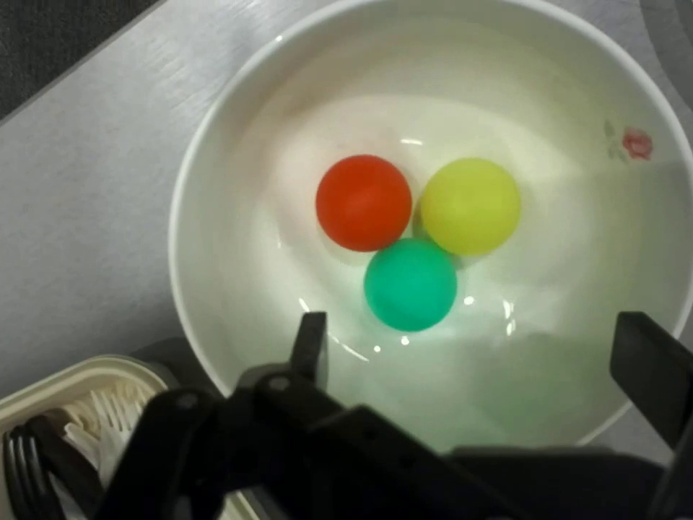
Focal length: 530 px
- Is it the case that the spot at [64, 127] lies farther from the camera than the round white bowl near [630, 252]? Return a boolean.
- true
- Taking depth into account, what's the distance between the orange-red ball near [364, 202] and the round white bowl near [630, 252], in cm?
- 10.2 cm
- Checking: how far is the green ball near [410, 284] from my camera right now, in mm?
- 215 mm
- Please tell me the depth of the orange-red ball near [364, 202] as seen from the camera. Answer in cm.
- 20.9 cm
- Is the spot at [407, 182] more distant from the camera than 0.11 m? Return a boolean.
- true
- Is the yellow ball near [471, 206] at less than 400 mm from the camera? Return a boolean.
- true
